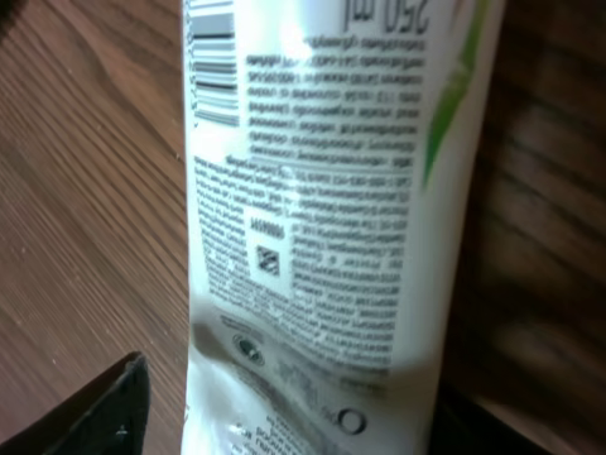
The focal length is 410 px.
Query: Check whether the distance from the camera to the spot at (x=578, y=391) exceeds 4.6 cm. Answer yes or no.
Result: yes
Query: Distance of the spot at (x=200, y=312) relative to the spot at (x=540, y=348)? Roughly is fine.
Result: I get 7 cm.
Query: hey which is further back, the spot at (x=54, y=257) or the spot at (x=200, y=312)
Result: The spot at (x=54, y=257) is more distant.
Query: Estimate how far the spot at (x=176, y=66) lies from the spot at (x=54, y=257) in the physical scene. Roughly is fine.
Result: That's roughly 11 cm.
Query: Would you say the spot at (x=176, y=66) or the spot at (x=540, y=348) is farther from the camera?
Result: The farther one is the spot at (x=176, y=66).
